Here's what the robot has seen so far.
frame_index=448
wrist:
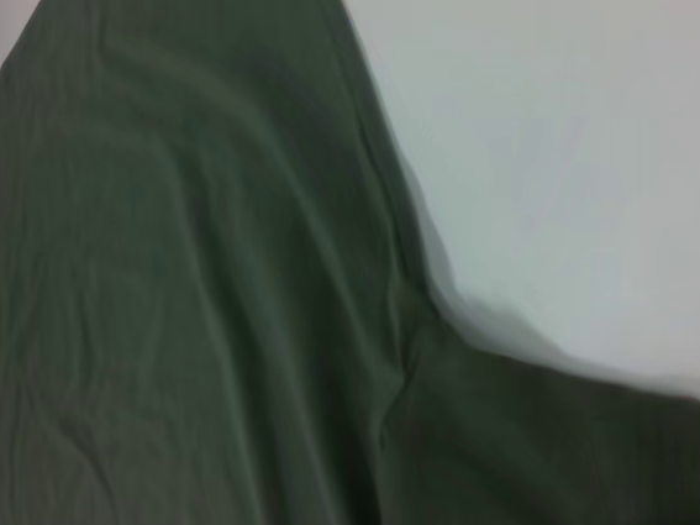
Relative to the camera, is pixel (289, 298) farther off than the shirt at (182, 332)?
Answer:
No
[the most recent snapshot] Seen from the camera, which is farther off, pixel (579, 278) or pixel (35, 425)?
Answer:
Pixel (35, 425)
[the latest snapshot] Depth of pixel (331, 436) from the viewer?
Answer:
291 millimetres
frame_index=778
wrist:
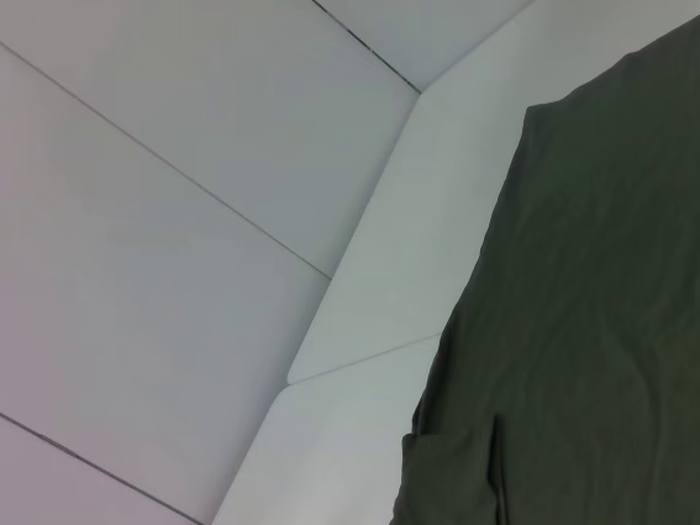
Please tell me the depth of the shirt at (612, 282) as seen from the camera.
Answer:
539 millimetres
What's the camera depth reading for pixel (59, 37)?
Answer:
1022 millimetres
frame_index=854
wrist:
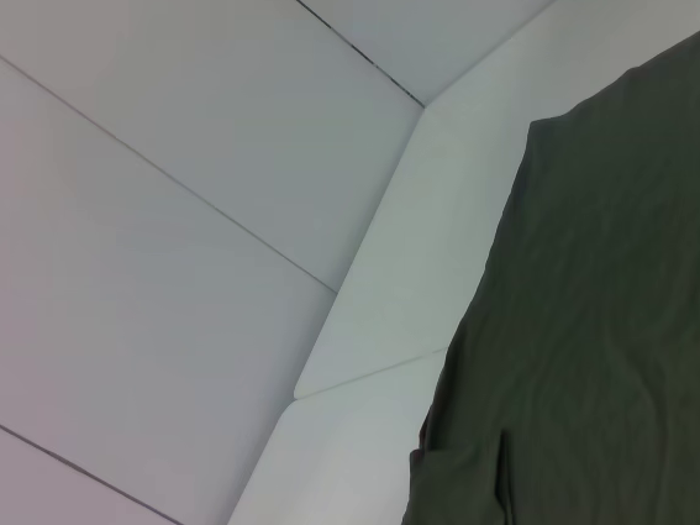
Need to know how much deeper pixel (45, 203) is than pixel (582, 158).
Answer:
271 millimetres
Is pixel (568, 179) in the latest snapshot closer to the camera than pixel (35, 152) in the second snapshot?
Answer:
Yes
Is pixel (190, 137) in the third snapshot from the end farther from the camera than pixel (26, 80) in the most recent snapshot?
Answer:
No
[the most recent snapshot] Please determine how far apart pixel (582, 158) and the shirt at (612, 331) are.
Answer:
234 millimetres
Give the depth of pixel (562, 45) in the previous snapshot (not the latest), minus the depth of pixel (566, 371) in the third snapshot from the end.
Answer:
660 millimetres
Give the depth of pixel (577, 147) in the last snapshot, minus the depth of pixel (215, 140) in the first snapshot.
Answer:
331 millimetres
